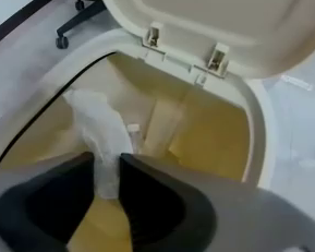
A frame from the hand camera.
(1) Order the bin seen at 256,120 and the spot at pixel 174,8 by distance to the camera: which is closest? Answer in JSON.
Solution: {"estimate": "spot at pixel 174,8"}
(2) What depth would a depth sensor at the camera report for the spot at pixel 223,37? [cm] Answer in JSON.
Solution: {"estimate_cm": 13}
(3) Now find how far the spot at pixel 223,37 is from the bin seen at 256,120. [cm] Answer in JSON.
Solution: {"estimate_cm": 8}
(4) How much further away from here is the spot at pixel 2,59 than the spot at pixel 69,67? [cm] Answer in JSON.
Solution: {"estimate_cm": 46}
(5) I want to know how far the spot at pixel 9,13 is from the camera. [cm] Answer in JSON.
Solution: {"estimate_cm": 60}
